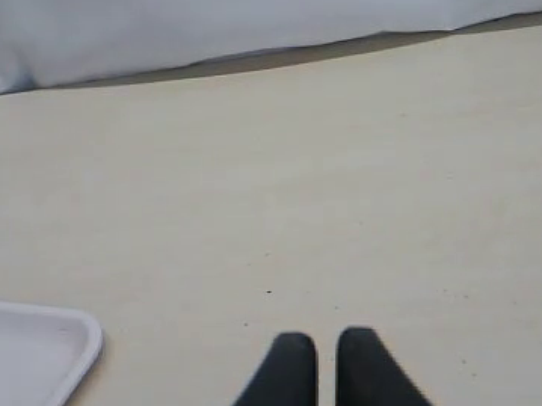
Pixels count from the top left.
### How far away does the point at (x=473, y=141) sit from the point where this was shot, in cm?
Around 51.7 cm.

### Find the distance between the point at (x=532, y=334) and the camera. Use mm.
Around 360 mm.

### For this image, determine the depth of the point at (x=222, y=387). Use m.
Around 0.368 m.

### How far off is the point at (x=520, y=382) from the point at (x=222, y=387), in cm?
Around 14.1 cm.

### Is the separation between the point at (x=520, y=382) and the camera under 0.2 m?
No.

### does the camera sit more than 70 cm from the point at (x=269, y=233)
No.

